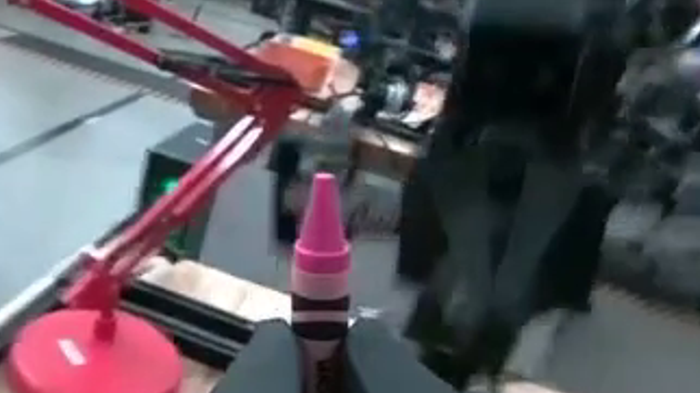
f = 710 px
Distance (the pink crayon at (318, 252), the point at (179, 174)) (m) = 2.20
real distance the point at (144, 118) to the point at (457, 370) (m) = 3.92
camera distance difference the point at (509, 53) vs the pink crayon at (318, 252) (m) = 0.19
depth reading for the point at (457, 370) (m) = 0.63
the point at (479, 109) depth (m) = 0.29
